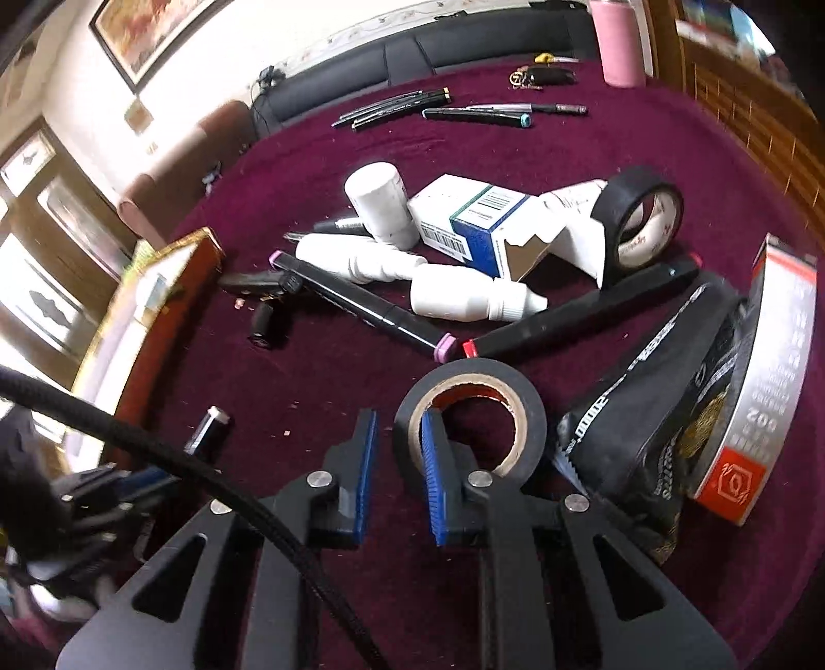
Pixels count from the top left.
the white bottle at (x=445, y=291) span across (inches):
1
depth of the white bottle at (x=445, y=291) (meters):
0.15
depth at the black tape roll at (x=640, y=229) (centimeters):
13
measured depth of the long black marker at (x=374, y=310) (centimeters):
16
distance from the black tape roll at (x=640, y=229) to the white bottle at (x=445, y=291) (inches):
5
